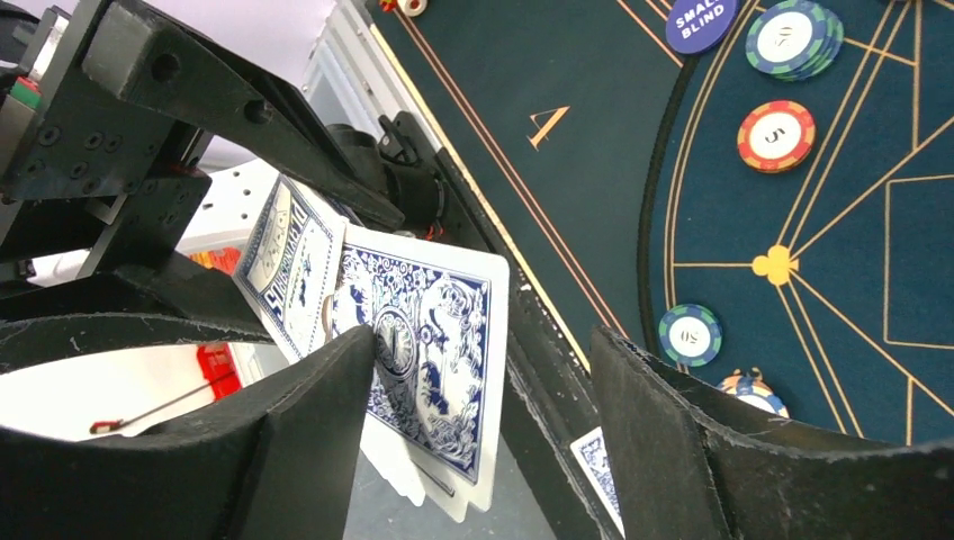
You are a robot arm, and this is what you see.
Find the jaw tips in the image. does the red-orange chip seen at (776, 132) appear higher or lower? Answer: higher
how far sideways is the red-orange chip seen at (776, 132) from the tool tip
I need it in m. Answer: 0.173 m to the right
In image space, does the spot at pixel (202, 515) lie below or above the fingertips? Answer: below
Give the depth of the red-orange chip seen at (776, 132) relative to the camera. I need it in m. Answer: 0.284 m
